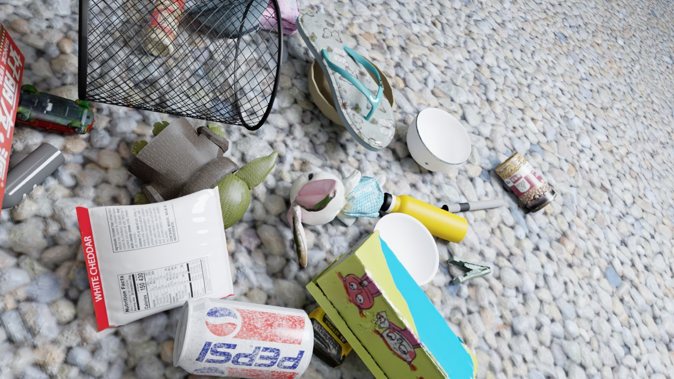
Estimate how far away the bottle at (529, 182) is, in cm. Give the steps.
Edge pixels: (505, 160), (546, 205)
Real span ≈ 11.4 cm
Span in pixels = √((546 − 505)² + (205 − 160)²) = 61 px
Focal length ≈ 480 px
Distance from the camera = focal length × real span / span in pixels = 480 × 11.4 / 61 = 89.7 cm
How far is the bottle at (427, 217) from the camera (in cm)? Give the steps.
Edge pixels: (384, 198), (466, 233)
Real span ≈ 13.9 cm
Span in pixels = √((466 − 384)² + (233 − 198)²) = 89 px
Distance from the camera = focal length × real span / span in pixels = 480 × 13.9 / 89 = 75.0 cm
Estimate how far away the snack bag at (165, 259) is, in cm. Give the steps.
Edge pixels: (87, 268), (227, 247)
Real span ≈ 15.2 cm
Span in pixels = √((227 − 87)² + (268 − 247)²) = 142 px
Distance from the camera = focal length × real span / span in pixels = 480 × 15.2 / 142 = 51.4 cm
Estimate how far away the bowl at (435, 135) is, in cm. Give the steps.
Edge pixels: (406, 140), (470, 140)
Real span ≈ 10.9 cm
Span in pixels = 470 − 406 = 64 px
Distance from the camera = focal length × real span / span in pixels = 480 × 10.9 / 64 = 81.8 cm
